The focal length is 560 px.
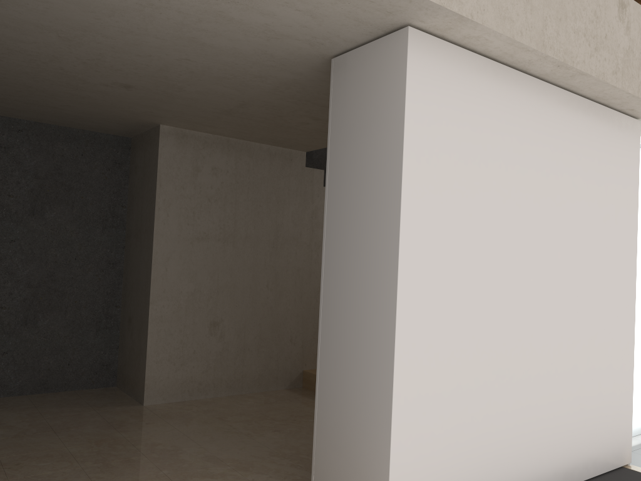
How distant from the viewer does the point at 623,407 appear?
12.8 ft

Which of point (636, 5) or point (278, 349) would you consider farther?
point (278, 349)

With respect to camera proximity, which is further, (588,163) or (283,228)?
(283,228)

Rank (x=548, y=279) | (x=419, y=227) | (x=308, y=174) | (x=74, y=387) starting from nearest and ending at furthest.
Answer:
(x=419, y=227), (x=548, y=279), (x=74, y=387), (x=308, y=174)

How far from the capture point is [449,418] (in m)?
2.81

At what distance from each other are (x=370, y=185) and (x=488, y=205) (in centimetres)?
70

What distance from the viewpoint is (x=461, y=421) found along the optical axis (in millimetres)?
2863

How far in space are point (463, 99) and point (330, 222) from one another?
94 cm

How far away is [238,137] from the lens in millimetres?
5360

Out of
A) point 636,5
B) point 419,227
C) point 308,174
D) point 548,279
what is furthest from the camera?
point 308,174

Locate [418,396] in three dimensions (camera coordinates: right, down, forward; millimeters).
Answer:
(472, 749, 2673)

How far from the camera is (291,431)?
4.35m

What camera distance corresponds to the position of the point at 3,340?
16.2ft

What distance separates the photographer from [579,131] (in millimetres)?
3555

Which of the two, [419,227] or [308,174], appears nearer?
[419,227]

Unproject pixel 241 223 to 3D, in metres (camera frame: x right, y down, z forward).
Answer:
(-0.78, -0.17, 5.46)

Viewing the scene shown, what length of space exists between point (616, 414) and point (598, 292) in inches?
35.0

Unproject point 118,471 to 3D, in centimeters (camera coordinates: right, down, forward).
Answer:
(-124, 142, 340)

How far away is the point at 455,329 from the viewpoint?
9.30 ft

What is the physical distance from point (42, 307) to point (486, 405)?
4.08 m

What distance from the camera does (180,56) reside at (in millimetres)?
3239

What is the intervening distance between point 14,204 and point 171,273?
60.6 inches

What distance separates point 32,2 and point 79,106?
6.48ft
